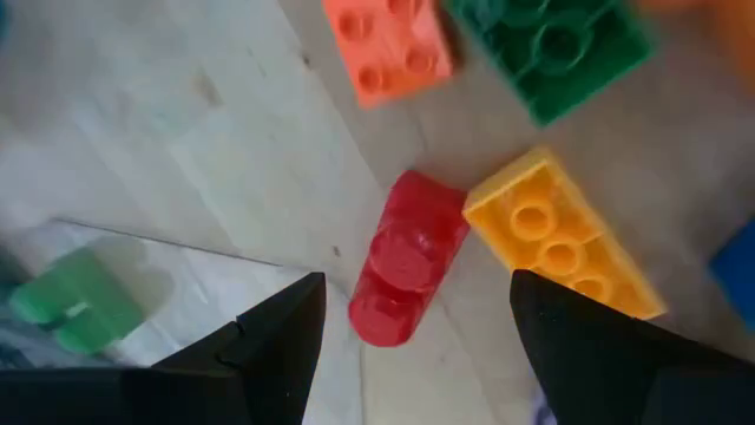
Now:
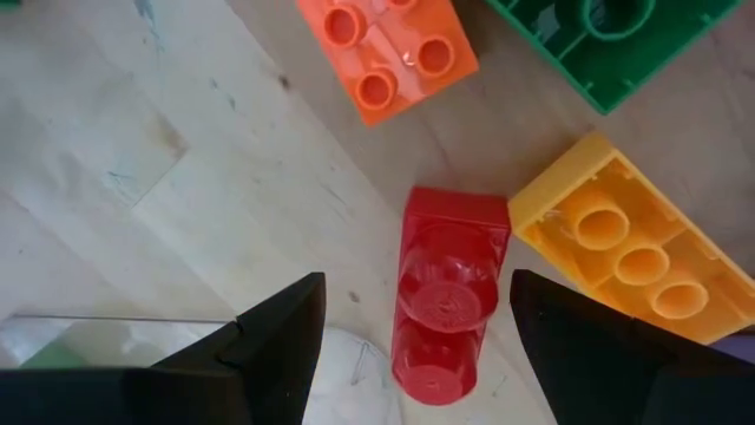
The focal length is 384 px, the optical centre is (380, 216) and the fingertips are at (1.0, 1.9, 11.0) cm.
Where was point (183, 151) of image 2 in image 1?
[217, 105]
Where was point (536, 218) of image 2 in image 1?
[480, 205]
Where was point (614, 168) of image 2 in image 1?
[545, 174]
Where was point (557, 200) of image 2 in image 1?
[499, 192]
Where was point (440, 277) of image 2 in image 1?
[405, 244]
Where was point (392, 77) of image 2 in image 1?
[383, 71]
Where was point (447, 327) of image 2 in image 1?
[400, 284]
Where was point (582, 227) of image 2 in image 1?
[518, 219]
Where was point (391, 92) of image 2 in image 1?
[381, 83]
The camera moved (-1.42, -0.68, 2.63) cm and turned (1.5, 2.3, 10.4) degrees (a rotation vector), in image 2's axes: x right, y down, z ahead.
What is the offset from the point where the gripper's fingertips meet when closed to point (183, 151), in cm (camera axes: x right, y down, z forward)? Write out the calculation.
In image 1: (217, 105)
Lens distortion: small
With the camera's turn undone = (217, 105) rotated by (-1.5, -2.3, -10.4) degrees = (183, 147)
Disparity in y = 147 - 151 = -4 px, too small to triangulate
Depth by eye ~ 13.6 cm
Right of the camera = (x - centre x) * depth / focal length = (183 - 380) * 13.6 / 384 = -7.0 cm
Down from the camera = (y - centre y) * depth / focal length = (151 - 216) * 13.6 / 384 = -2.3 cm
Offset = (right, down, depth) - fingertips = (-7.0, -2.3, 13.6) - (1.0, 1.9, 11.0) = (-8.0, -4.2, 2.6) cm
Is that point where the fingertips would close? no
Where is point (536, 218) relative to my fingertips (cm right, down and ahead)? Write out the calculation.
In image 1: (480, 205)
Lens distortion: small
With the camera's turn undone = (480, 205) rotated by (-1.5, -2.3, -10.4) degrees = (461, 199)
Disparity in x = 461 - 536 = -75 px
Pixels from centre = 461 - 380 = 81 px
Depth = (focal length * move right - pixels from centre * move ahead) / disparity = (384 * (-1.42) - 81 * 2.63) / (-75) = (-545.28 - 213.03) / (-75) = -758.31 / (-75) = 10.1 cm
Right of the camera = (x - centre x) * depth / focal length = (536 - 380) * 10.1 / 384 = 4.1 cm
Down from the camera = (y - centre y) * depth / focal length = (218 - 216) * 10.1 / 384 = 0.1 cm
Offset = (right, down, depth) - fingertips = (4.1, 0.1, 10.1) - (1.0, 1.9, 11.0) = (3.1, -1.8, -0.9) cm
Is that point where the fingertips would close? no
